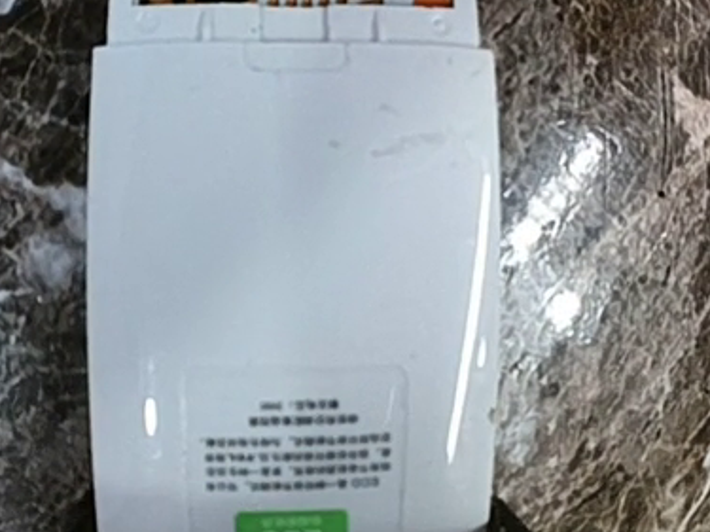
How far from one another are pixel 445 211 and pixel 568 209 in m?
0.041

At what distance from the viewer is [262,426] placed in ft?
0.265

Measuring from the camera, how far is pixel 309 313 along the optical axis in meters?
0.081

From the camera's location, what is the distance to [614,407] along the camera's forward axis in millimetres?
119

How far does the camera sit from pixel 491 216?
8.5cm

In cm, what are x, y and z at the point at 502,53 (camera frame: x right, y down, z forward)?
(2.6, -3.6, 10.8)

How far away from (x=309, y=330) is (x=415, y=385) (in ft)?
0.052

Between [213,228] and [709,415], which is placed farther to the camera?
[709,415]

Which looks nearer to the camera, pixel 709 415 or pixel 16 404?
pixel 16 404

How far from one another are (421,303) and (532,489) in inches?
2.21

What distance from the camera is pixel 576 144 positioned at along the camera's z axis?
113mm

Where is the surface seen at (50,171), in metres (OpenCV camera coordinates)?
(-0.046, -0.014, 0.090)

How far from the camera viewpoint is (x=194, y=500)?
8.0 cm

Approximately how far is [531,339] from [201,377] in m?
0.061

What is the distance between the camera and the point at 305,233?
0.080 m

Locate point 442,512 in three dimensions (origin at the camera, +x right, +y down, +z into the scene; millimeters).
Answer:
(12, 34, 85)

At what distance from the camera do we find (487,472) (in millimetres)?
86

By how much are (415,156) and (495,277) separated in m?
0.019

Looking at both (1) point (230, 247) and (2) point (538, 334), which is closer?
(1) point (230, 247)

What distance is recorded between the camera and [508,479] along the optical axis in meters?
0.114

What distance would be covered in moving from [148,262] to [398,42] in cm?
4.3
